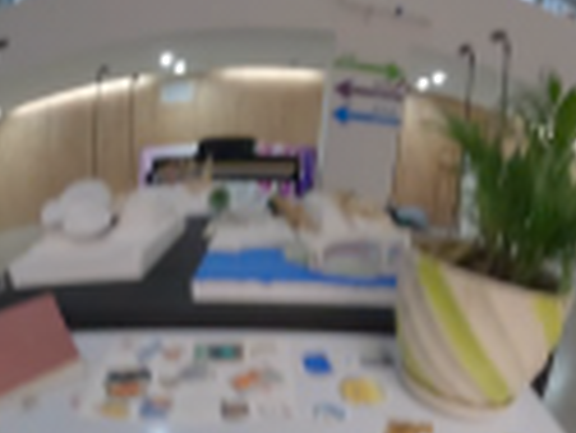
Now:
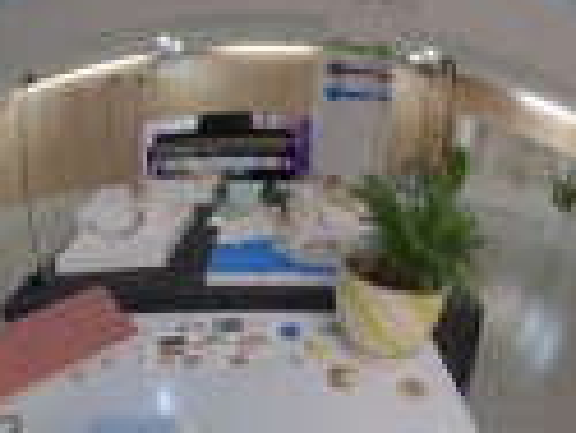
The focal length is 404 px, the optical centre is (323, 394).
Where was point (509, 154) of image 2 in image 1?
hidden
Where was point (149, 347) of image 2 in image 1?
[92, 383]
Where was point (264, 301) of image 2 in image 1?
[275, 320]
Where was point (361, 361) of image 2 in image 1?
[438, 412]
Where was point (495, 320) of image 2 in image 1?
hidden
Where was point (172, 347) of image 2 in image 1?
[127, 385]
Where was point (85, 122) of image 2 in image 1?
[84, 145]
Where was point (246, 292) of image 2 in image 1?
[247, 308]
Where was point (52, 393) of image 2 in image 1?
out of view
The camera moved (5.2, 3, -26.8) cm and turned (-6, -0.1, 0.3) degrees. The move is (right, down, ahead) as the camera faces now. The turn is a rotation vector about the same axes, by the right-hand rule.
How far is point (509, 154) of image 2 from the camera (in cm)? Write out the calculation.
In image 1: hidden, so can't triangulate
Estimated depth: about 453.7 cm
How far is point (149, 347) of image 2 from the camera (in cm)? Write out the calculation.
In image 1: (92, 383)
Lens distortion: too large to triangulate
Estimated depth: about 64.5 cm
